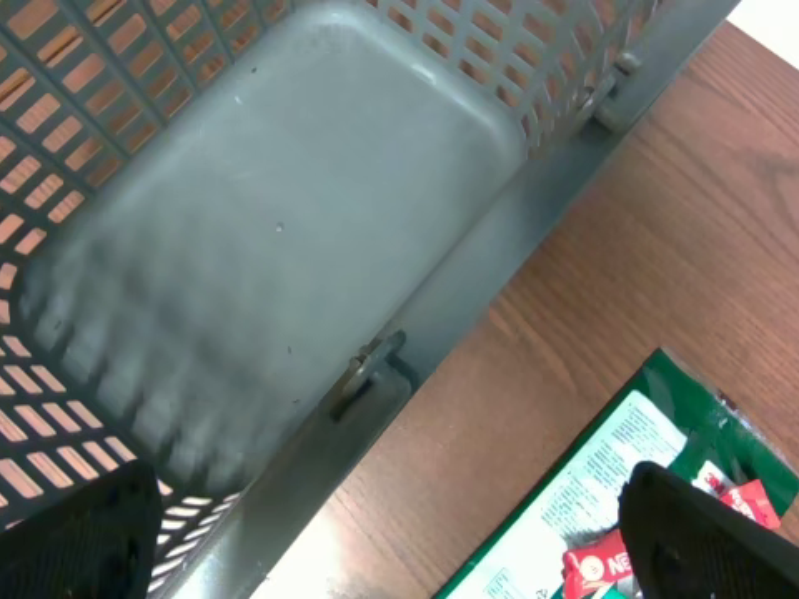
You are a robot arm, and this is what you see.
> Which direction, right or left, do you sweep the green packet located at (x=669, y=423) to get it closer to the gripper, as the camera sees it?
left
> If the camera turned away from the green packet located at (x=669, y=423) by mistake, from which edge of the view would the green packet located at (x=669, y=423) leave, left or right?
right
